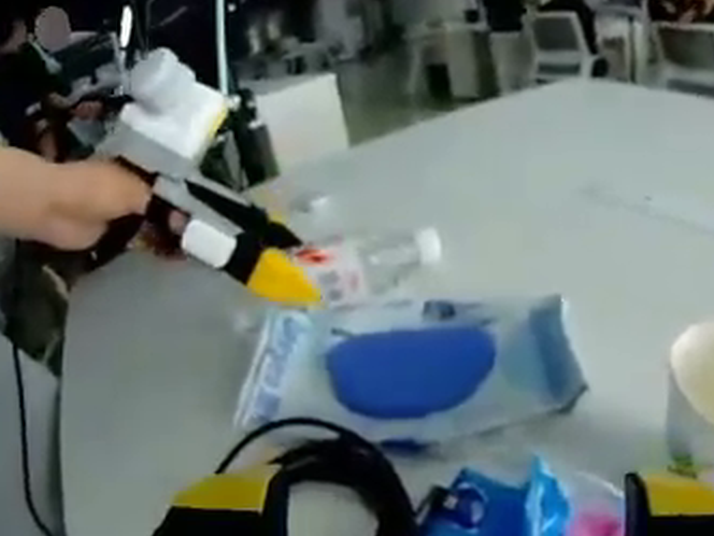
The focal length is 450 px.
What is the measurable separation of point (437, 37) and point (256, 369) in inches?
191.05

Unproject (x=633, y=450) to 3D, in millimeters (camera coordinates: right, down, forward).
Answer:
(139, 97, 189)

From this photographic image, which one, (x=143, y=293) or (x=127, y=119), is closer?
(x=127, y=119)

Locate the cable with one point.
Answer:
(319, 515)

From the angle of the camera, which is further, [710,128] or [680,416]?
[710,128]

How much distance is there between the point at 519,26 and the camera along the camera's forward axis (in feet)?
9.411

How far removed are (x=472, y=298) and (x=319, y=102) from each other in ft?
6.363

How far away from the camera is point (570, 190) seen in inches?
17.84

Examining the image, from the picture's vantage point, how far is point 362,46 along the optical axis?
15.676ft

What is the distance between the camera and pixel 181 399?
0.322m

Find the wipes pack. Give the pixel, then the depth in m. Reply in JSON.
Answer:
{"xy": [413, 369], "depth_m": 0.277}

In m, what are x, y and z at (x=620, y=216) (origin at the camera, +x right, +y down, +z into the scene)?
(0.253, -0.052, 0.385)

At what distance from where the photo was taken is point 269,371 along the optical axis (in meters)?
0.299

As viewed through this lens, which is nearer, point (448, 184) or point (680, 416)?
point (680, 416)

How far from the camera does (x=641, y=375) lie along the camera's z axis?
0.228 meters

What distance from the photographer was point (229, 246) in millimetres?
270

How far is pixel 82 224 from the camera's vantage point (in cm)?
26.6

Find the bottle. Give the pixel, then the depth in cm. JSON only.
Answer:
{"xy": [368, 263], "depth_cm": 34.3}

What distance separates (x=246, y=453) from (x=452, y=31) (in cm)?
460.8

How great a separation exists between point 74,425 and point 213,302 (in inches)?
7.27
